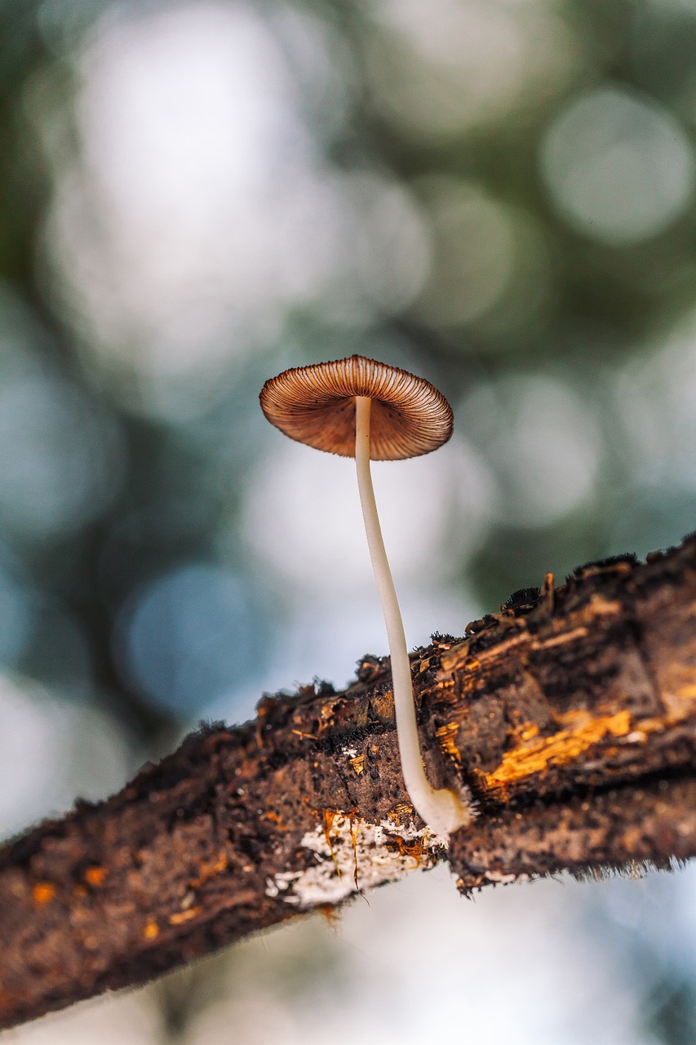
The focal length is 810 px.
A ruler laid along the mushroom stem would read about 4.0 cm.
